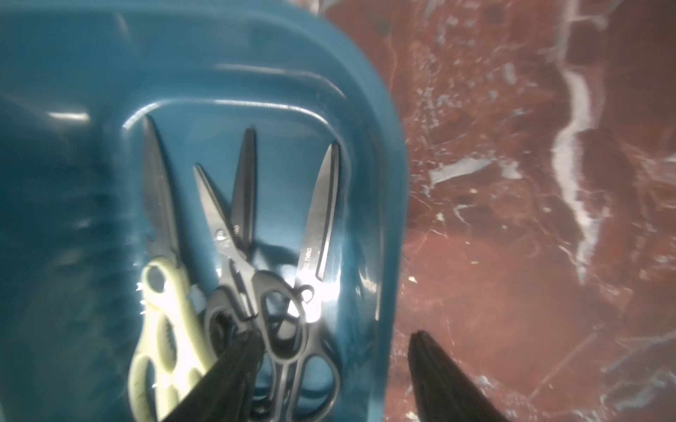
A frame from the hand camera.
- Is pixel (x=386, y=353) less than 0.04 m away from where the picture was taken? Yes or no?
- no
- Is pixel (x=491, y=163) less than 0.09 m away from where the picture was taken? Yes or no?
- no
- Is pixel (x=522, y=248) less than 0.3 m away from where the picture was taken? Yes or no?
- yes
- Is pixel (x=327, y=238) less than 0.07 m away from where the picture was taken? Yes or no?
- no
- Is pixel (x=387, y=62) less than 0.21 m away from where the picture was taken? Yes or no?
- yes
